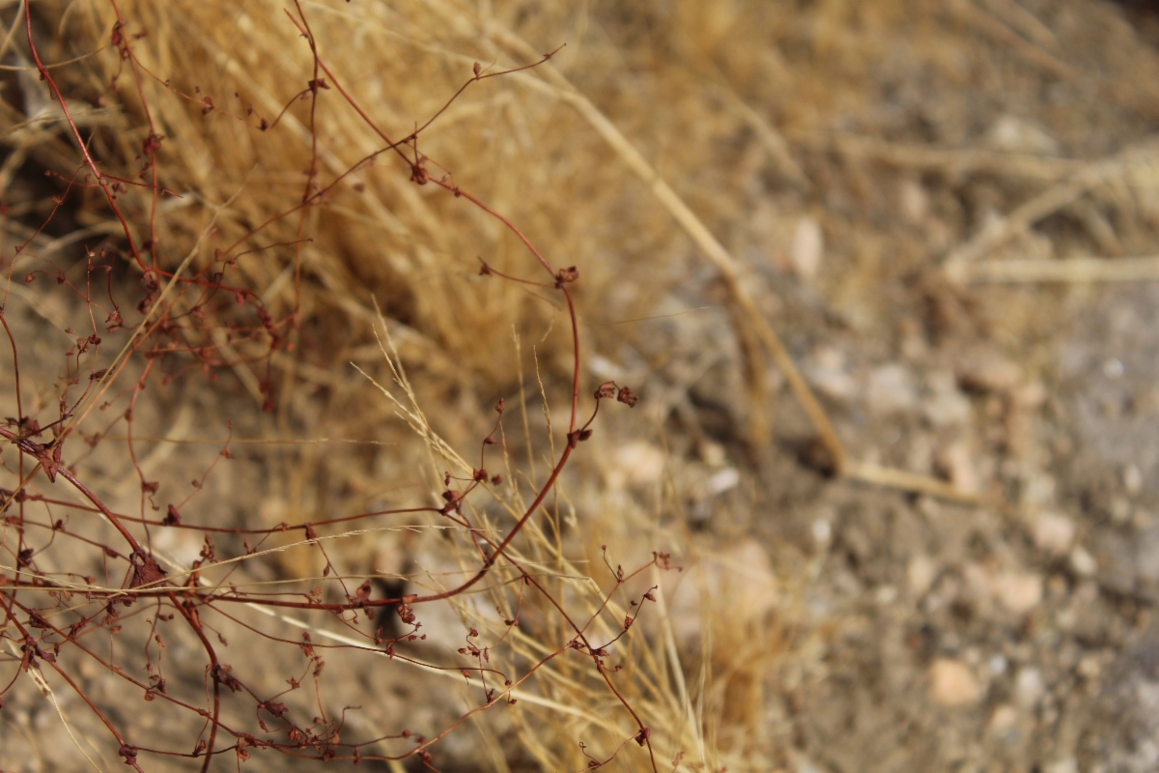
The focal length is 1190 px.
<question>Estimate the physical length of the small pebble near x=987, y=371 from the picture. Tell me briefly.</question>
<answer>The longest side of the small pebble near x=987, y=371 is approximately 2.0 cm.</answer>
